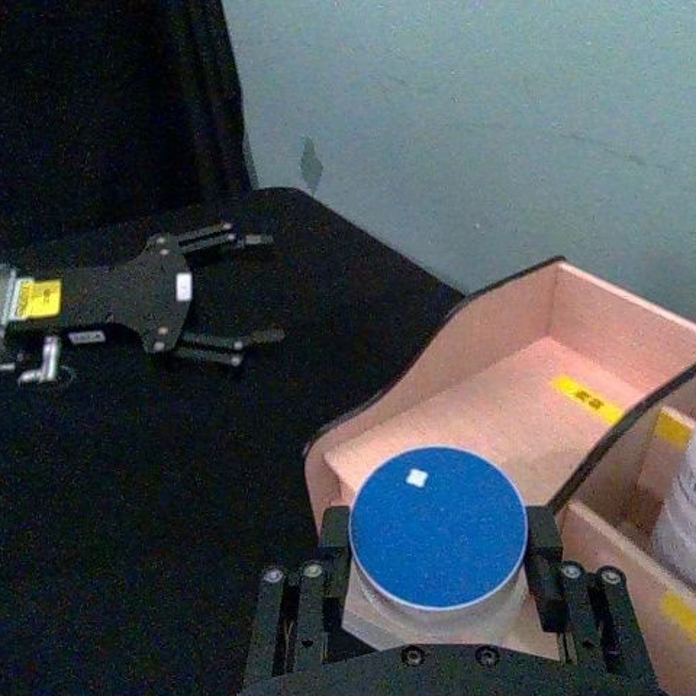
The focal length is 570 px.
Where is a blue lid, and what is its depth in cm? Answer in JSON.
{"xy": [438, 525], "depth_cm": 15.0}
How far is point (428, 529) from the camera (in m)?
0.149
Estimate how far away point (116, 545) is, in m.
0.354
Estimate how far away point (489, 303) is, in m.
0.324
